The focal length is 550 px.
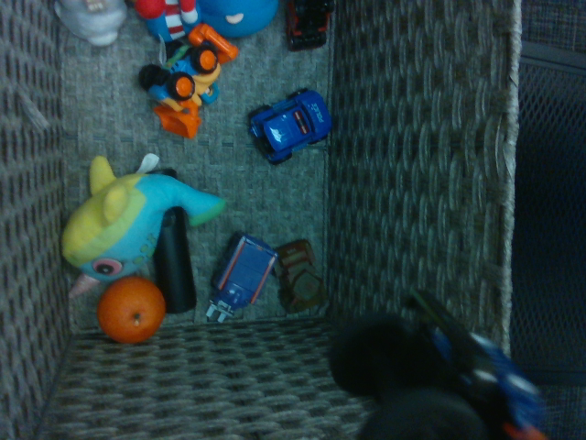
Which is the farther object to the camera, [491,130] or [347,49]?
[347,49]

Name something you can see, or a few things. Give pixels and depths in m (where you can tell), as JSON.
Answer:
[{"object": "blue car", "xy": [288, 124], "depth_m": 0.600}, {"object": "plush bird", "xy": [120, 225], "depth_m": 0.538}, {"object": "toy car", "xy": [458, 367]}]

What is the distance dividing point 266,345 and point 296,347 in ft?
0.10

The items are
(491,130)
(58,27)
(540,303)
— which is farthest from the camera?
(540,303)

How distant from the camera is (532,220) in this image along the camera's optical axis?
0.86 meters

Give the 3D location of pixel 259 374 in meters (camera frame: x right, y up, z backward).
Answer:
(-0.033, -0.150, -0.525)

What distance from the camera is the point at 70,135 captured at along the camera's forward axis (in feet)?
1.89

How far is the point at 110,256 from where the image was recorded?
0.55 m

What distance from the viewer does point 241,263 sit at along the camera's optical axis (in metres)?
0.61

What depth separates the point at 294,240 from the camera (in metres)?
0.67

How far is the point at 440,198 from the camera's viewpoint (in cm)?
45.4

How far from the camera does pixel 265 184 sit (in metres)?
0.64

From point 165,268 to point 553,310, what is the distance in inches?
25.25

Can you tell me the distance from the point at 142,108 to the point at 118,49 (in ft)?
0.20

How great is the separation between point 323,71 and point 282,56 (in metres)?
0.05

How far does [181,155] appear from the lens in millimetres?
612

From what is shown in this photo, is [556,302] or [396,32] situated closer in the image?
[396,32]

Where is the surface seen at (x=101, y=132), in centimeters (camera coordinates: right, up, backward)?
(-20.2, 8.6, -58.4)
